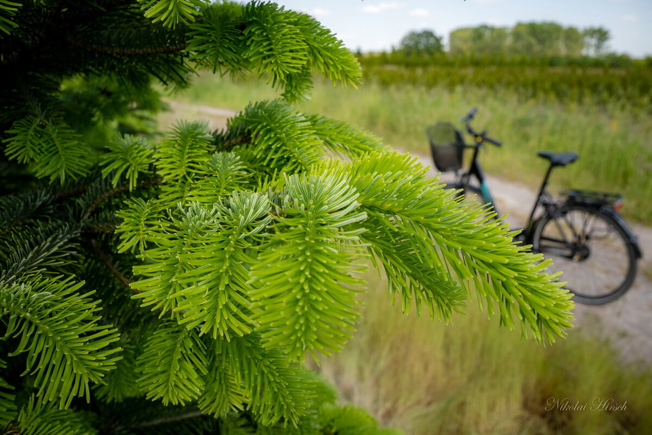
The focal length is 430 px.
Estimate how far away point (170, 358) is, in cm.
71.7
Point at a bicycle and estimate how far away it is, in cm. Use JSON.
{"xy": [557, 223], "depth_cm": 259.6}
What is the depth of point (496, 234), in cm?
68.5
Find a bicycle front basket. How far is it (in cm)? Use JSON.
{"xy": [446, 146], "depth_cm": 276.2}
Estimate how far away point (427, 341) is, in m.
1.730
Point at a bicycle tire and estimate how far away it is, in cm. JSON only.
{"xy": [590, 255], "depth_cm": 289.8}
